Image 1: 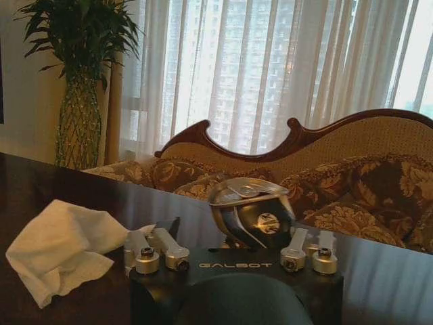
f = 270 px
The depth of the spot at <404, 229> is 1.12 m.
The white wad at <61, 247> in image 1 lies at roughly 0.20 m from the camera.
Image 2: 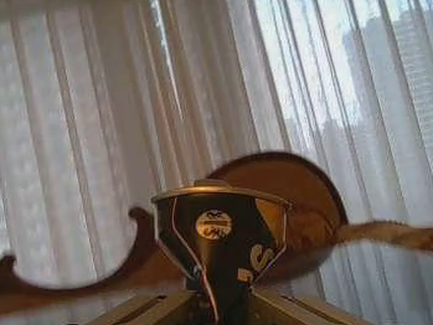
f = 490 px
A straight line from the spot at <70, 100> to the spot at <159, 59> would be 0.53 m long.
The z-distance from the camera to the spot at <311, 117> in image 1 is 2.05 m.
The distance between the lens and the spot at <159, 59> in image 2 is 2.62 m.
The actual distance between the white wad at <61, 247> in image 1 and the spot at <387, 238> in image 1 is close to 1.15 m.
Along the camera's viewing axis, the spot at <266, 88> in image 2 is 2.63 m out.
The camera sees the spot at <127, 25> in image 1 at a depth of 1.87 m.
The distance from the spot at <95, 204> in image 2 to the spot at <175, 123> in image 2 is 0.60 m.
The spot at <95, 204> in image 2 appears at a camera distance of 2.51 m.
